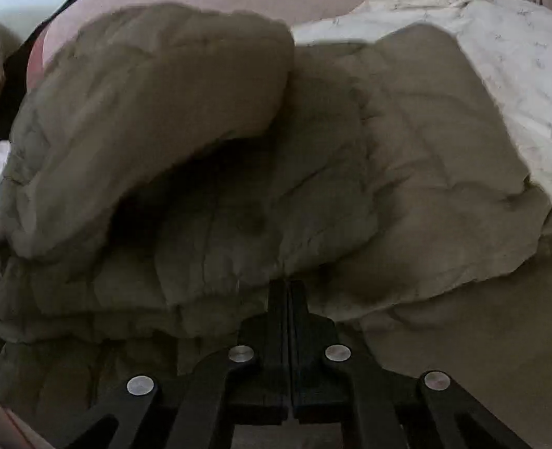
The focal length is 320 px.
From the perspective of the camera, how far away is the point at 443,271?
0.116 metres

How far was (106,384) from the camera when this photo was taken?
15.0 centimetres

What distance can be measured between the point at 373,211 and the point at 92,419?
121 millimetres

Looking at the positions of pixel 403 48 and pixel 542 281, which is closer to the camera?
pixel 542 281

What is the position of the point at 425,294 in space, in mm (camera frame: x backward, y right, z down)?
(-117, 60, 29)

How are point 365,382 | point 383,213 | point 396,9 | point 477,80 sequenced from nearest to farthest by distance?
point 365,382 → point 383,213 → point 477,80 → point 396,9

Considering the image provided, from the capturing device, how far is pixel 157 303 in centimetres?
14.1

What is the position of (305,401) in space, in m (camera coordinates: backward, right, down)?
(-0.066, 0.007, 0.041)

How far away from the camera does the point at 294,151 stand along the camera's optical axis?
14.1 centimetres

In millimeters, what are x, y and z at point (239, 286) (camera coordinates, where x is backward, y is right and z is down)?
(-134, -15, 26)

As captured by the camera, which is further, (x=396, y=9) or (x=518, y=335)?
(x=396, y=9)

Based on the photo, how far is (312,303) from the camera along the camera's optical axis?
13.5cm

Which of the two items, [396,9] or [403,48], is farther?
[396,9]

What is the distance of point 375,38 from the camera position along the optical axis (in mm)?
311

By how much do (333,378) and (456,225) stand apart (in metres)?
0.086

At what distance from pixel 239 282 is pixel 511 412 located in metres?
0.123

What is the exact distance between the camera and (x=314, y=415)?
0.066 metres

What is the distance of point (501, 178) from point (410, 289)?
7.1cm

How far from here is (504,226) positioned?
0.114m

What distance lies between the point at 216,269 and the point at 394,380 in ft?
0.289

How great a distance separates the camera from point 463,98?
144 mm

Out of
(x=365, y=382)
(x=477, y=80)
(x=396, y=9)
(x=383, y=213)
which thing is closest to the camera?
(x=365, y=382)

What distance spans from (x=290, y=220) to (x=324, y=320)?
4.9 cm
